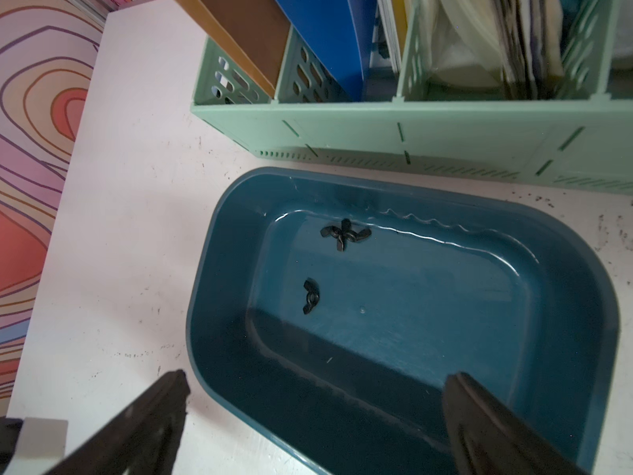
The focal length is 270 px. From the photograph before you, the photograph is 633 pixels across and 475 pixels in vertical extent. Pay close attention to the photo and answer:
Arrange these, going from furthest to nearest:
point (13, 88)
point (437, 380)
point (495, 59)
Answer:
point (13, 88)
point (437, 380)
point (495, 59)

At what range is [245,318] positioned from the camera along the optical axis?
0.259 m

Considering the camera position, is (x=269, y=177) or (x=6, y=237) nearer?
(x=269, y=177)

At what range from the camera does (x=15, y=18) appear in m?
0.419

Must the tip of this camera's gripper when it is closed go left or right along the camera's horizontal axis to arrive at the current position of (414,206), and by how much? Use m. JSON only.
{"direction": "right", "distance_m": 0.063}

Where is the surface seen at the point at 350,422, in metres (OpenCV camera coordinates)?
(0.025, 0.126, 0.194)

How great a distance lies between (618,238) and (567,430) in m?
0.116

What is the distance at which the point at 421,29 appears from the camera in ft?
0.521

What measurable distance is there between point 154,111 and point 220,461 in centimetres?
41.5

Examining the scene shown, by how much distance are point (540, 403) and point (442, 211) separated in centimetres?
11.8

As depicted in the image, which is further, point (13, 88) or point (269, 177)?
point (13, 88)

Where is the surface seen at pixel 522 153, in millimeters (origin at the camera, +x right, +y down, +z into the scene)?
(118, -45, 150)

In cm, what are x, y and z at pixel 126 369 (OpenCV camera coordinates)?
(-23.8, 15.4, 33.6)

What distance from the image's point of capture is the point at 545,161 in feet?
0.500

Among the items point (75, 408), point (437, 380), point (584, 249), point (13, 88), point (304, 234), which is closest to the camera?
point (584, 249)

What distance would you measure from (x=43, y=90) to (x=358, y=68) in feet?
1.859

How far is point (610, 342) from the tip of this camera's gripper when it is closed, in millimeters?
124

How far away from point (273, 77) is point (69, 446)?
50.8cm

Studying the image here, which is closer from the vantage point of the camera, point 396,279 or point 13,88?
point 396,279

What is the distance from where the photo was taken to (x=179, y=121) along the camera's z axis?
14.06 inches

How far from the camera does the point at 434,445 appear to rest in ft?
0.606

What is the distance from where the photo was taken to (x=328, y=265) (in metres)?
0.239

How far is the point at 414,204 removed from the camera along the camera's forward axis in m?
0.171

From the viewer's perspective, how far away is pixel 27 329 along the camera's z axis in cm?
48.6

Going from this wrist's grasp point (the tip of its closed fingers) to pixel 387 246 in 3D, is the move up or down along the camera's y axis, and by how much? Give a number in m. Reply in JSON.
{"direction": "up", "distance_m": 0.043}

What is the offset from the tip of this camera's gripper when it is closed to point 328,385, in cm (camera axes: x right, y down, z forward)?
(0.8, 6.5, 12.7)

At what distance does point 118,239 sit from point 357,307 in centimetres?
35.4
